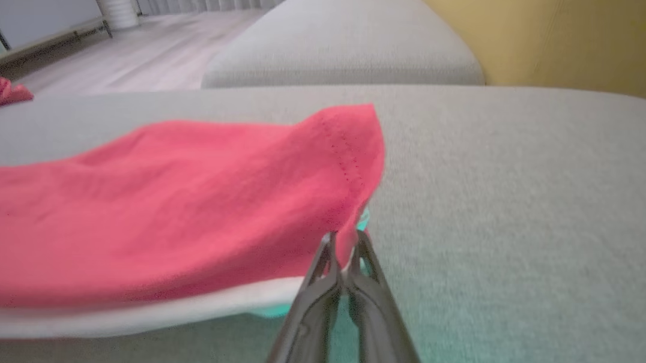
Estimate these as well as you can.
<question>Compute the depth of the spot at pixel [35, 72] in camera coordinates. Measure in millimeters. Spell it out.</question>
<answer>Two thousand forty-six millimetres</answer>
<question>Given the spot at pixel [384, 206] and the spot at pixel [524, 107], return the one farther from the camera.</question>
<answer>The spot at pixel [524, 107]</answer>
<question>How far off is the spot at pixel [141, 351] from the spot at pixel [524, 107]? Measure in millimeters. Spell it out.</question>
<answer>Three hundred fifty-one millimetres</answer>
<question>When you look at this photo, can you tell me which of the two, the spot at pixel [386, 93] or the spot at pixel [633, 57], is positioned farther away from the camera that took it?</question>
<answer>The spot at pixel [633, 57]</answer>
